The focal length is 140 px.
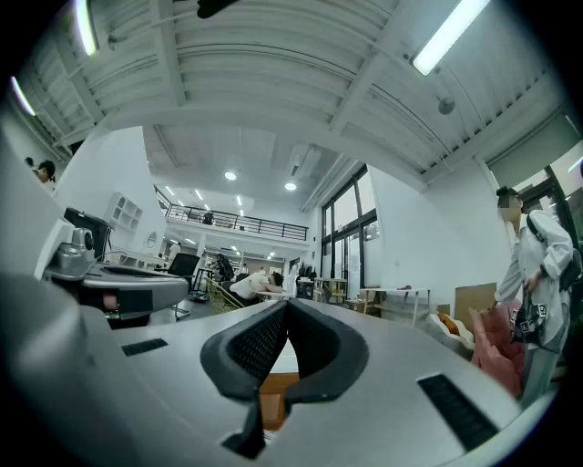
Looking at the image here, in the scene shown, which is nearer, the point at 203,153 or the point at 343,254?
the point at 343,254

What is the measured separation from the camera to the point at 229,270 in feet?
13.83

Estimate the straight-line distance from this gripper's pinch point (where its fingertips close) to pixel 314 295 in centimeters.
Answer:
318.1

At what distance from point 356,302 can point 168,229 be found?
810.5 centimetres

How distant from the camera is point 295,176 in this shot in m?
5.62

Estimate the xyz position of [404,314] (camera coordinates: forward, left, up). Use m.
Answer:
(1.679, -1.870, -1.358)

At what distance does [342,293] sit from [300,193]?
524.8 cm

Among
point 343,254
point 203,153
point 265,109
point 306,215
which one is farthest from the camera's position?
point 306,215

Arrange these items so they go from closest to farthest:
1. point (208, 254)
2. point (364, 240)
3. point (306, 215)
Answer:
point (364, 240) < point (208, 254) < point (306, 215)

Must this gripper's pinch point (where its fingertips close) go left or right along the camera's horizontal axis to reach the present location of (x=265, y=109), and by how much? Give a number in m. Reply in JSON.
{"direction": "left", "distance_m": 0.249}

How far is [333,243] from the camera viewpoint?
5.03 m

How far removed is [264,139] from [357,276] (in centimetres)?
552.8

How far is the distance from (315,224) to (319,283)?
3.77m

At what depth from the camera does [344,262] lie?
165.48 inches

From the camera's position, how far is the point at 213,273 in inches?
157.35

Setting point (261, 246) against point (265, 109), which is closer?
point (265, 109)

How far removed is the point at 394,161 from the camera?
152.1 centimetres

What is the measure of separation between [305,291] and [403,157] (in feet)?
16.09

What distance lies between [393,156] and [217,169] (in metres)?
6.78

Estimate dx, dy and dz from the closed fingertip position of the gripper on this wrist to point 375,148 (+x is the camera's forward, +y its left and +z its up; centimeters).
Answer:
(134.7, -111.2, 113.4)

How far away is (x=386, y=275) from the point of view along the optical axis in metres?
2.39

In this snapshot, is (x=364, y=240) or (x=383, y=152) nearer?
(x=383, y=152)

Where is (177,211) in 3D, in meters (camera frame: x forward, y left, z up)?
(5.790, 5.734, 1.044)

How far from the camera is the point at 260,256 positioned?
22.090ft

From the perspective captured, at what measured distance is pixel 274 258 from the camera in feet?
22.25

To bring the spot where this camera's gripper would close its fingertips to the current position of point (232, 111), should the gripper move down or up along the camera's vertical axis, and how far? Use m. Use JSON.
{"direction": "up", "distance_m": 1.251}

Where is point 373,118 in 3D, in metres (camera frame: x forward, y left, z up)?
(1.176, -0.953, 1.311)
